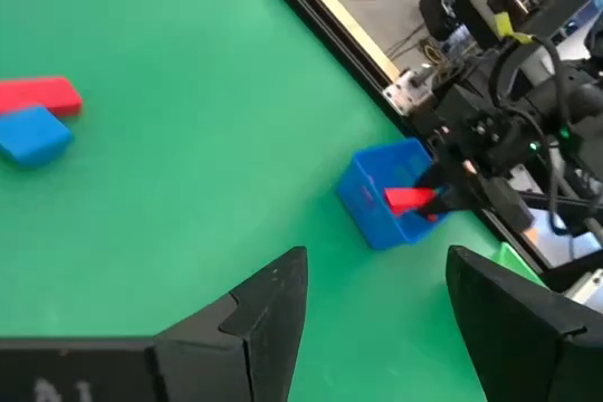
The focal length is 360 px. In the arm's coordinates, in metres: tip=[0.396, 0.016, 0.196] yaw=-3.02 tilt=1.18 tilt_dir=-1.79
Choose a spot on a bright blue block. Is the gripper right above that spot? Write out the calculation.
Bright blue block: pixel (29, 135)
Where the gripper would land: (164, 391)
Gap right in the picture ≈ -0.133 m
Gap up in the picture ≈ 0.123 m
Picture right, in the arm's axes = (cos(yaw), sin(yaw)) = (cos(-3.02), sin(-3.02)) = (-0.993, -0.121)
Picture up, in the arm's axes = (-sin(yaw), cos(yaw)) = (0.121, -0.993)
Move = gap right · picture right + gap up · picture up = -0.133 · (-0.993, -0.121) + 0.123 · (0.121, -0.993) = (0.147, -0.106) m
New position = tip + move = (0.396, 0.016) + (0.147, -0.106) = (0.543, -0.090) m
Length of the move = √(0.147² + (-0.106)²) = 0.181 m
Lined up (within 0.02 m)? 0.181 ≥ 0.02, so no
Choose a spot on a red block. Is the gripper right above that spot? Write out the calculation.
Red block: pixel (11, 95)
Where the gripper would land: (164, 391)
Gap right in the picture ≈ -0.157 m
Gap up in the picture ≈ 0.153 m
Picture right, in the arm's axes = (cos(yaw), sin(yaw)) = (cos(-3.02), sin(-3.02)) = (-0.993, -0.121)
Picture up, in the arm's axes = (-sin(yaw), cos(yaw)) = (0.121, -0.993)
Move = gap right · picture right + gap up · picture up = -0.157 · (-0.993, -0.121) + 0.153 · (0.121, -0.993) = (0.174, -0.133) m
New position = tip + move = (0.396, 0.016) + (0.174, -0.133) = (0.570, -0.117) m
Length of the move = √(0.174² + (-0.133)²) = 0.219 m
Lined up (within 0.02 m)? 0.219 ≥ 0.02, so no
